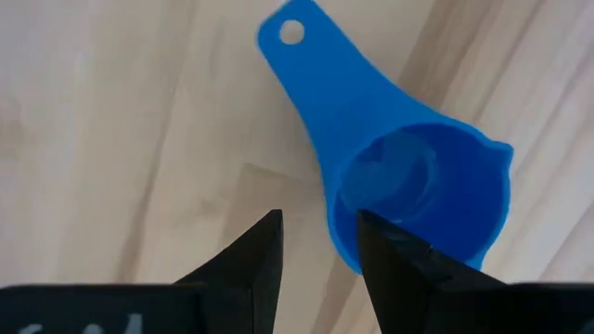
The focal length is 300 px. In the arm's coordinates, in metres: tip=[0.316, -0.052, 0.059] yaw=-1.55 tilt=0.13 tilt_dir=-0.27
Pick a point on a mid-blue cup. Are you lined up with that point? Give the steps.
Mid-blue cup: pixel (418, 186)
Going straight down, the gripper lands at: (309, 172)
Offset right in the image ≈ 0.061 m
Offset up in the image ≈ -0.006 m
Image right, in the arm's axes = (cos(yaw), sin(yaw)) = (cos(-1.55), sin(-1.55)) = (0.021, -1.000)
Image up, in the arm's axes = (-sin(yaw), cos(yaw)) = (1.000, 0.021)
Move = offset right * image right + offset up * image up = 0.061 * (0.021, -1.000) + (-0.006) * (1.000, 0.021) = (-0.005, -0.061) m
Target = tip + move = (0.316, -0.052) + (-0.005, -0.061) = (0.311, -0.113) m
Distance to move = sqrt((-0.005)^2 + (-0.061)^2) = 0.061 m
Lined up (within 0.02 m)? 0.061 >= 0.02, so no
